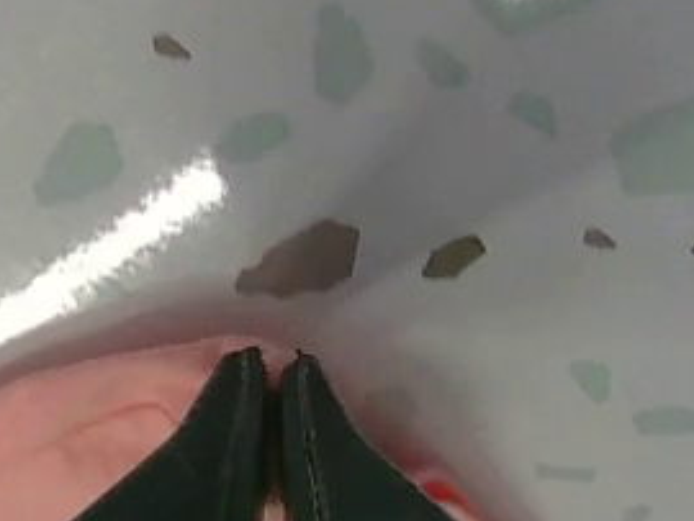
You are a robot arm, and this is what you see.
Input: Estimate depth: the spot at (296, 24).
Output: Depth: 5.2 in.
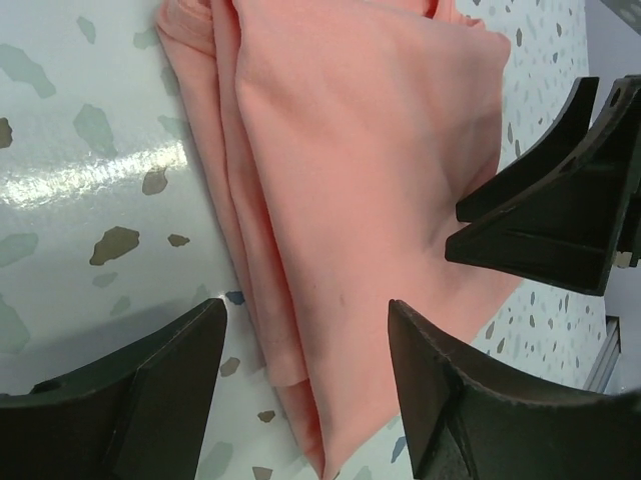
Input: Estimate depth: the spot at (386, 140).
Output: Depth: 8.3 in.
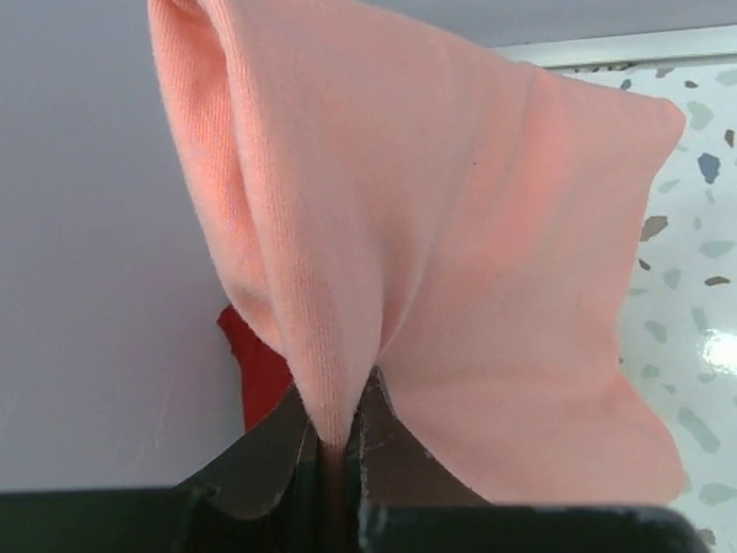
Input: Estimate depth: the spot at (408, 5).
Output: Depth: 16.7 in.
